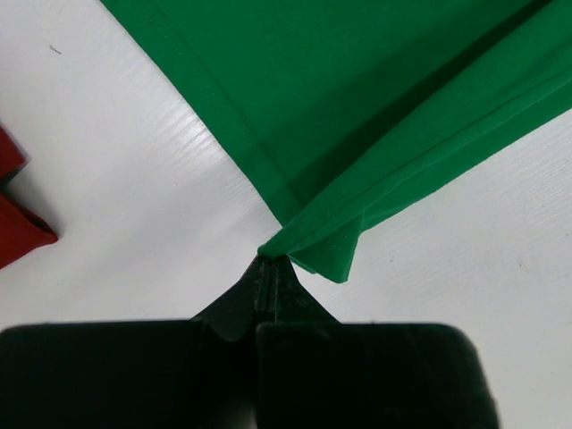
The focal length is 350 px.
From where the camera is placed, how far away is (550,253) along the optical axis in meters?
0.218

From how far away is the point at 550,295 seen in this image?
230 millimetres

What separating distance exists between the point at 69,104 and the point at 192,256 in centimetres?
11.5

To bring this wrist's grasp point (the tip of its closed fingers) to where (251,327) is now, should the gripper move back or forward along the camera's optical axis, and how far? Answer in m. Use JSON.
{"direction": "back", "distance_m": 0.078}

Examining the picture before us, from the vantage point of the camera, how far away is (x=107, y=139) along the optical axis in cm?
20.5

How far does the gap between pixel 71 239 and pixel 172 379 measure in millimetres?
245

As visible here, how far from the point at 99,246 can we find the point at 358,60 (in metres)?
0.200

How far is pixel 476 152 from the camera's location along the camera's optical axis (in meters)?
0.188

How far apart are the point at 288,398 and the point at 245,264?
0.207m

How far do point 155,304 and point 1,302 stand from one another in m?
0.120

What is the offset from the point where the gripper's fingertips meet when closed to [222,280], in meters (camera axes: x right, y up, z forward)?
(-0.039, -0.025, 0.090)

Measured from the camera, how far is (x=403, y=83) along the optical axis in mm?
179

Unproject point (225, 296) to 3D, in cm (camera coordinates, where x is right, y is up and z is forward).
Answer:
(-1.7, -2.1, 9.5)

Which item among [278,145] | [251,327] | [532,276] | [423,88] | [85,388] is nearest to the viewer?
[85,388]

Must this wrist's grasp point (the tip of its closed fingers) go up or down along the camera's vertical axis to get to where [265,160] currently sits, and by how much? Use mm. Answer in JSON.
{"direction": "up", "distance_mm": 51}

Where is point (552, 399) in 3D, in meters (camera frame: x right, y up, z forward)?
(0.203, -0.138, 0.266)

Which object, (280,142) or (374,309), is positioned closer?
(280,142)

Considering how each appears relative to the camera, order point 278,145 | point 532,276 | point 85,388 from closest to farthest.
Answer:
point 85,388 → point 278,145 → point 532,276

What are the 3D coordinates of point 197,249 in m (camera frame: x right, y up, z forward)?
(-0.060, -0.020, 0.231)

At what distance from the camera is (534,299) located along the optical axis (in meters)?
0.232

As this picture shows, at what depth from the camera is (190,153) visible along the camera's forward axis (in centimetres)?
20.5

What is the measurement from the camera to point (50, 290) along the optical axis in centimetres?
25.3

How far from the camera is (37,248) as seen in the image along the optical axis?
9.40 inches

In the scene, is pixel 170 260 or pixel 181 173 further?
pixel 170 260

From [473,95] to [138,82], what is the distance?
0.567 feet

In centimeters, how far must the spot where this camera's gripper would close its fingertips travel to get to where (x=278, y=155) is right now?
7.5

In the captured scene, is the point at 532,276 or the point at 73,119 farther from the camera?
the point at 532,276
